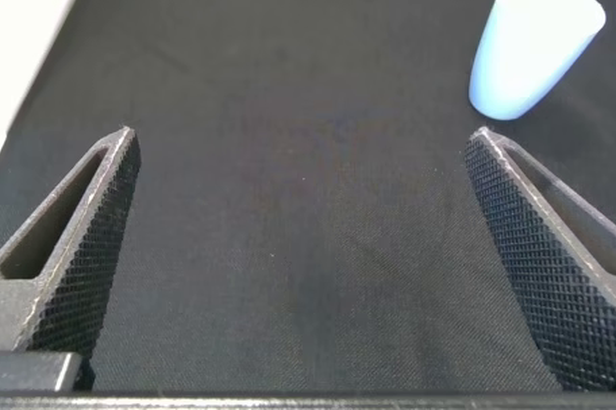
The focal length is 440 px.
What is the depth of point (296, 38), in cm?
48.4
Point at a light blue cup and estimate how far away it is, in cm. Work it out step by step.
Position in the image: (547, 18)
Endpoints: (489, 17), (561, 74)
Size in the image = sqrt((561 - 489)^2 + (74 - 17)^2) = 92 px
Real size ≈ 7.2 cm
Depth = focal length * real size / size in the image = 440 * 7.2 / 92 = 34.4 cm
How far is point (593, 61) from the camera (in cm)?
44.9
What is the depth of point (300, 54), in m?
0.466
